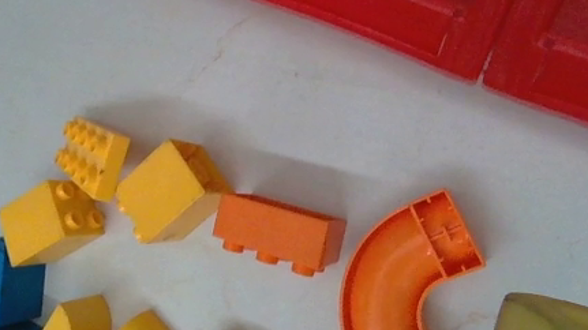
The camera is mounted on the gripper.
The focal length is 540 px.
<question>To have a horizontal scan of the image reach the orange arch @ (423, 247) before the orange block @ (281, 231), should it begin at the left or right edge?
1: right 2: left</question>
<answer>1: right</answer>
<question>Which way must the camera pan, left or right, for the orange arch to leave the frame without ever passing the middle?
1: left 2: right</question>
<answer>1: left</answer>
